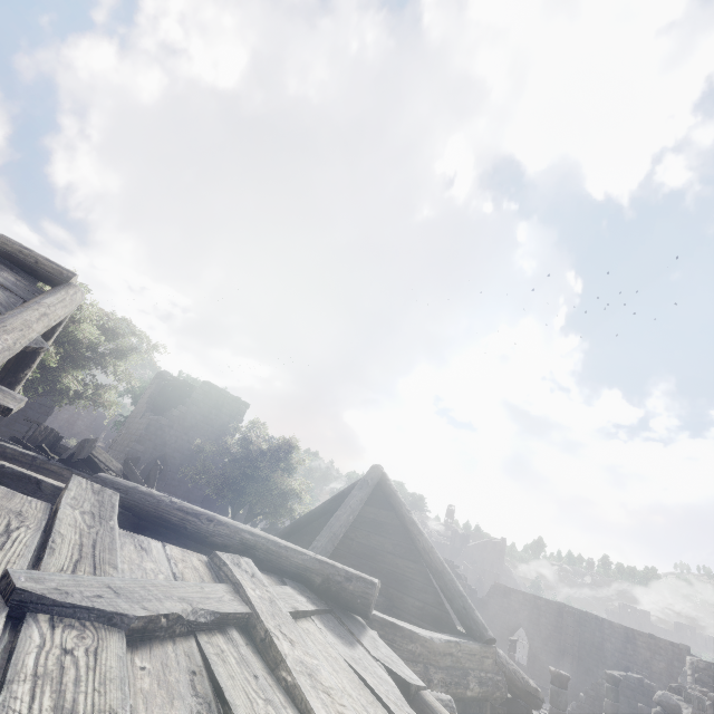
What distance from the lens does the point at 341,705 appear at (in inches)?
92.3

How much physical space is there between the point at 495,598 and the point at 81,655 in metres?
44.5

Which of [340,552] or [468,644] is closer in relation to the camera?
[468,644]

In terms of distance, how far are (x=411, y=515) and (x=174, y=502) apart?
6.44 meters

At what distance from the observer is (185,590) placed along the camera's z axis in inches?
105

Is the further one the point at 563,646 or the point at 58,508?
the point at 563,646

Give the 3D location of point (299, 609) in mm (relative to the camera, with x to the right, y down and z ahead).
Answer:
(-569, 2501, 3533)

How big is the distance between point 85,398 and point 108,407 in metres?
1.06

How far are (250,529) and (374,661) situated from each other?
233 cm

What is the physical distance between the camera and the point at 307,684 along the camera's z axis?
231 centimetres

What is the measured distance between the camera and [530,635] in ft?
108

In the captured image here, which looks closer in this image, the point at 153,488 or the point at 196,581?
the point at 196,581

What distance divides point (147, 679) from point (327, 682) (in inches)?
49.8

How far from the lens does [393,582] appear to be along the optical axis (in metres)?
9.04

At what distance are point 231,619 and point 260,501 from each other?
19.4 meters

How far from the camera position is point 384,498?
10.9 meters

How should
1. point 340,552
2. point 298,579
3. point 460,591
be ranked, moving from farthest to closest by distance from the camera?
point 340,552 > point 460,591 > point 298,579

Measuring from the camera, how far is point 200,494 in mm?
25438

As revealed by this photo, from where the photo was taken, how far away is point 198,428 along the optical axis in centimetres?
2583

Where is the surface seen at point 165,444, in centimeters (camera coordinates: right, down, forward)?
(-1299, 594, 2423)

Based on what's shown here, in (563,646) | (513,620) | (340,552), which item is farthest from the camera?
(513,620)

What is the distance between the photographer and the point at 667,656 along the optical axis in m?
27.2

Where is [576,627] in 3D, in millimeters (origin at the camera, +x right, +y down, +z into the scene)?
(19103, 23575, 31109)
